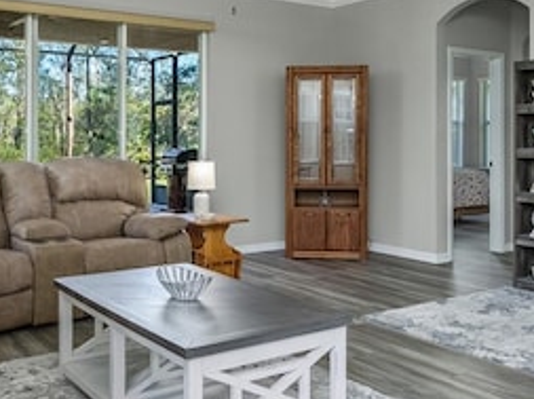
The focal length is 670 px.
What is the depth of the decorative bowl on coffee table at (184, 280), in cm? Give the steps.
Edge pixels: (156, 276), (212, 276)
Actual span ≈ 24.7 cm
Apparent span = 212 - 156 = 56 px
Distance from the camera = focal length · actual span / apparent span = 670 · 24.7 / 56 = 295.5 cm
